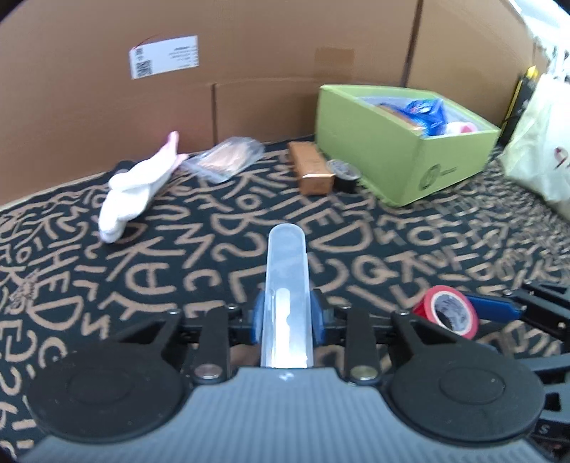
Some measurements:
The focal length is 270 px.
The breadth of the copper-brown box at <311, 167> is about 35 millimetres.
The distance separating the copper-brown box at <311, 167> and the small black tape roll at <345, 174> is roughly 39 millimetres.
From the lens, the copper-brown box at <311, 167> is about 274 millimetres away.
